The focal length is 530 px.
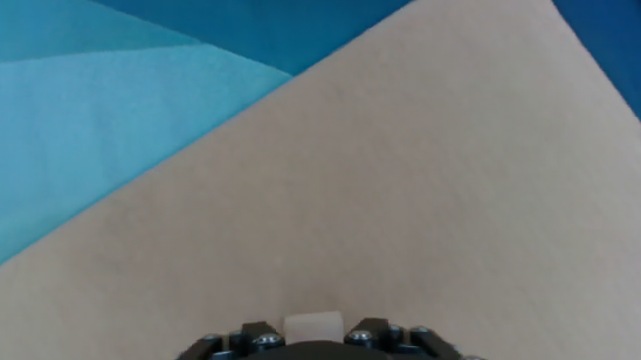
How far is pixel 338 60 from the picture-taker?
33.3cm

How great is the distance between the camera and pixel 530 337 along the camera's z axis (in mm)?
338

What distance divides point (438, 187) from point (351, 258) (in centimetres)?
7.1

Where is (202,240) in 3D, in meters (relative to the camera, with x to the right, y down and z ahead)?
(-0.073, 0.037, 0.325)

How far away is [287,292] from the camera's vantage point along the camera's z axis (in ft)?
1.077

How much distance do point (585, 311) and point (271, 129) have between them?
9.14 inches

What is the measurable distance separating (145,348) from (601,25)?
0.354 m

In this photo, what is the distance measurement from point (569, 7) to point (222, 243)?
0.267 metres

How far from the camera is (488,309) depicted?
33.6 cm

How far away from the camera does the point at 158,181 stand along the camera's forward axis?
325 mm

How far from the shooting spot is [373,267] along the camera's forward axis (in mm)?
331

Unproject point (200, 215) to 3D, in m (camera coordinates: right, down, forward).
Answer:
(-0.074, 0.022, 0.326)

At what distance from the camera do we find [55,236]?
32.1 centimetres

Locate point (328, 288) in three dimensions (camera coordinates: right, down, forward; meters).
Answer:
(0.005, 0.068, 0.330)

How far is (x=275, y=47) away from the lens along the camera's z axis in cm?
33.4

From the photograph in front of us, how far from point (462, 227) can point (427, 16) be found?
134 millimetres

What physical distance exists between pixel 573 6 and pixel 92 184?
32.3 cm

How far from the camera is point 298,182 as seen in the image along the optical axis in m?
0.329
